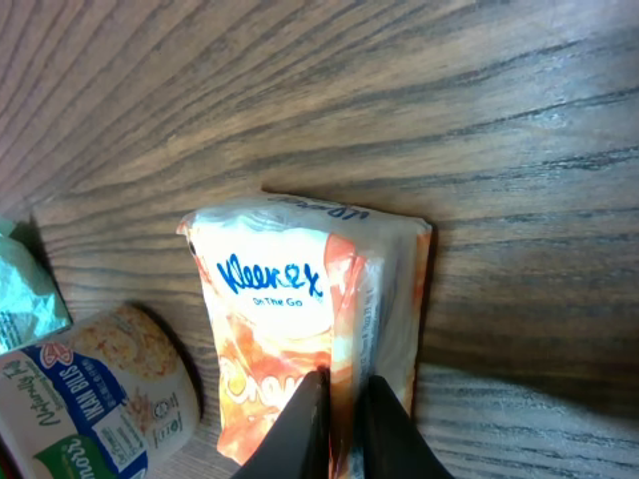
Operator: In this wrist-cam shot, is the Kleenex pack near (298, 306) on the left or the right side of the fingers?
Robot: Looks like left.
Operator: The Kleenex pack near (298, 306): how far above or below the gripper axis, as the wrist camera sees it in centimeters?
Robot: Around 2.0 centimetres up, I think.
Operator: Give me the range from the camera to the Kleenex pack near (298, 306). In centimeters, please.
Robot: The camera is 9.2 centimetres from the Kleenex pack near (298, 306).
Operator: From the fingertips, how far forward (along the gripper axis) is the jar near (75, 386) in centimeters?
Robot: 3.7 centimetres from the fingertips.
Operator: left/right distance from the fingertips to the jar near (75, 386)
In centimeters, please.
Robot: About 9.1 centimetres left, I think.
